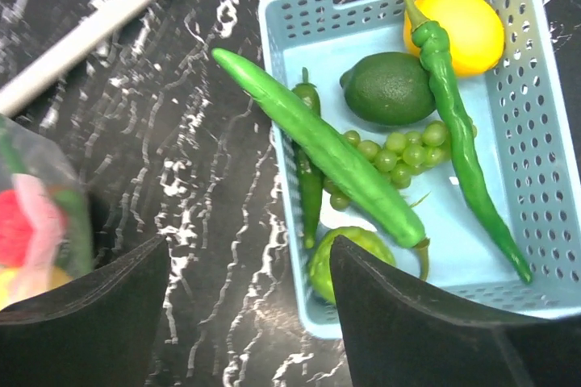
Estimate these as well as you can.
Operator: For alignment with the long green pod located at (x=334, y=155), what lateral step should the arm take? [millimeters] Count right as positive.
Robot: 69
Operator: How far does the arm still need to advance before the fingertips are even with the long green pod located at (x=334, y=155)? [millimeters]
Robot: 126
Operator: so is the yellow fruit located at (x=470, y=20) left of the tool tip or what
Robot: No
Operator: how far to the basket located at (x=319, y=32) from the fingertips
[millimeters]
Robot: 287
Operator: How much more must the gripper move forward for its fingers to be level with the yellow fruit located at (x=470, y=20)? [millimeters]
Robot: 212
